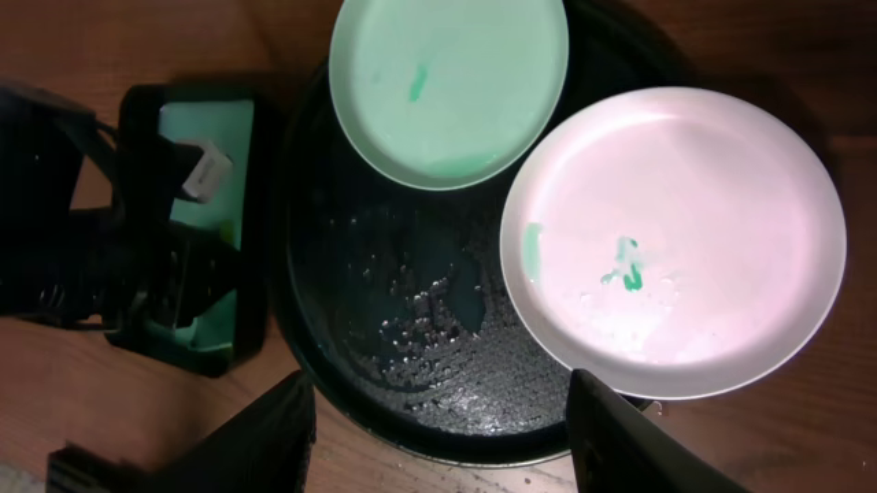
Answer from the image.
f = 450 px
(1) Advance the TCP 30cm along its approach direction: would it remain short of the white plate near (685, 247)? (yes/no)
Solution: no
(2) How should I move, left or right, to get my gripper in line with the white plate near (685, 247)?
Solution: Right!
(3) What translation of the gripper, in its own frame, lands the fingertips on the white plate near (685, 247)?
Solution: 15.4cm to the right, 4.4cm down and 17.8cm forward
